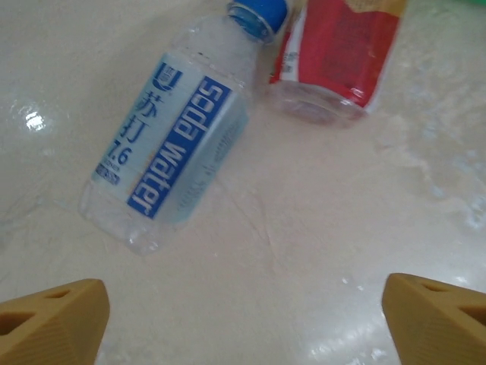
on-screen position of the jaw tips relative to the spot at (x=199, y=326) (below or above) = above
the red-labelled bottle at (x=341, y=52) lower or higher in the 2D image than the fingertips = higher
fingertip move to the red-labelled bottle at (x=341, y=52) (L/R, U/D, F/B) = right: 4.7 cm, then up: 6.5 cm, then forward: 8.5 cm
